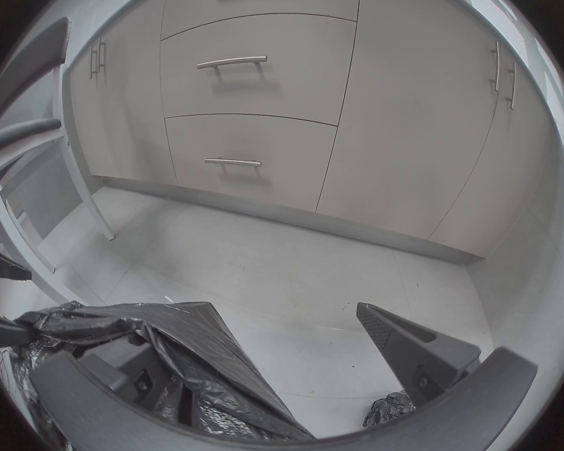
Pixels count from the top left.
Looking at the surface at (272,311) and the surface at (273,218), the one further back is the surface at (273,218).
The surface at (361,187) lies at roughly 35.3 centimetres from the camera.
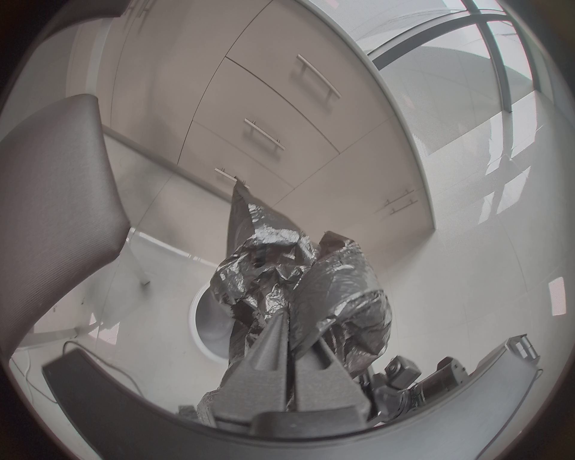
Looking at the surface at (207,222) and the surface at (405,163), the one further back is the surface at (207,222).
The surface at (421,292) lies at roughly 66.8 centimetres from the camera.
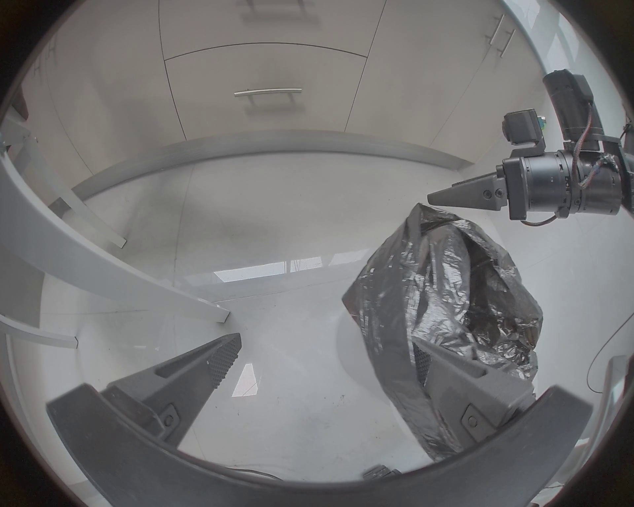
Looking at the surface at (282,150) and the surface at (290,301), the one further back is the surface at (282,150).
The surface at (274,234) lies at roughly 39.0 centimetres from the camera.
